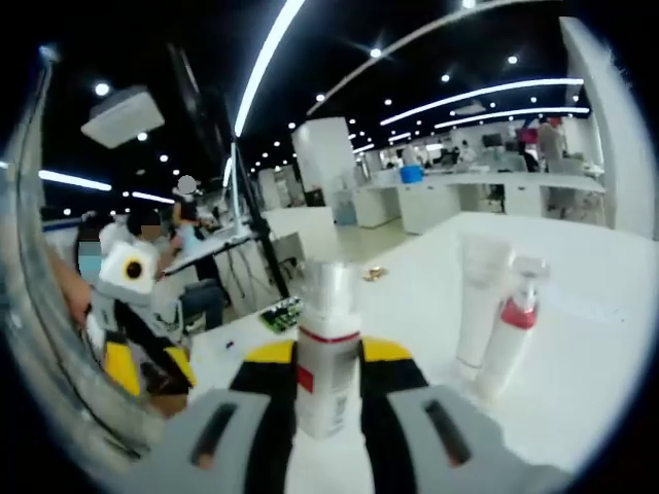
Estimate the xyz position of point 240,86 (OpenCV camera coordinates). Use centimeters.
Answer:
(-128.6, -229.0, 231.7)

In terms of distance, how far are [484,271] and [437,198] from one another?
2.544 m

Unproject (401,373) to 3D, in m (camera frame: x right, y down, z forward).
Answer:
(0.029, 0.052, 0.072)

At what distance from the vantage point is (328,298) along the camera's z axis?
0.313ft

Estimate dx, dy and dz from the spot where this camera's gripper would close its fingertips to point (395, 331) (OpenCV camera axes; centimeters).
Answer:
(10.0, 9.0, 19.7)

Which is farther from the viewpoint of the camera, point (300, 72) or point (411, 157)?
point (411, 157)

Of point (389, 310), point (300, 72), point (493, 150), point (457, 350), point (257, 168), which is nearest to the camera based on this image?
point (457, 350)

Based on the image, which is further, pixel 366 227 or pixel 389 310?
pixel 366 227

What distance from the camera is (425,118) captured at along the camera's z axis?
473.3 cm

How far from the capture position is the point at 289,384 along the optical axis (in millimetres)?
70

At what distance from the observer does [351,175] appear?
163.52 inches

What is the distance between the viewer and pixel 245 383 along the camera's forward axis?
0.216 feet

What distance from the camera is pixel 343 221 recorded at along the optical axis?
4.509 m

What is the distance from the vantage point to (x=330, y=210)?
2102mm

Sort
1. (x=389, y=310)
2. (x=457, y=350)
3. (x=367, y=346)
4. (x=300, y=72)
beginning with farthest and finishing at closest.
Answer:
(x=300, y=72), (x=389, y=310), (x=457, y=350), (x=367, y=346)

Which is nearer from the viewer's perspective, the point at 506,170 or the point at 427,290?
the point at 427,290

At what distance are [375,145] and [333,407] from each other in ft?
19.259

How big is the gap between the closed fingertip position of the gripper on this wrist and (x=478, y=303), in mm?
130

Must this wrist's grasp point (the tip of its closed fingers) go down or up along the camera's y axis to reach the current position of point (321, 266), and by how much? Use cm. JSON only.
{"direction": "up", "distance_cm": 4.5}

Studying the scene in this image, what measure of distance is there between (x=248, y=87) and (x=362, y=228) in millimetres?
2931

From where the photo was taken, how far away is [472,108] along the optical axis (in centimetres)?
387.0

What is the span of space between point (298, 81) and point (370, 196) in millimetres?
2296

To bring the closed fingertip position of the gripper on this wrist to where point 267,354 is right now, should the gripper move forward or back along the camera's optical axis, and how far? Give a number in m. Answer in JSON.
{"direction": "back", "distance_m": 0.039}

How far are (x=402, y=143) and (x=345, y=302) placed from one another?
609.6cm

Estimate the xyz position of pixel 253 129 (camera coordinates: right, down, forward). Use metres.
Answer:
(-1.641, -2.518, 4.027)

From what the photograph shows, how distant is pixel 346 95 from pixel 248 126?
6.866 ft

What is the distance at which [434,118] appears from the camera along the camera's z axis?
4682mm
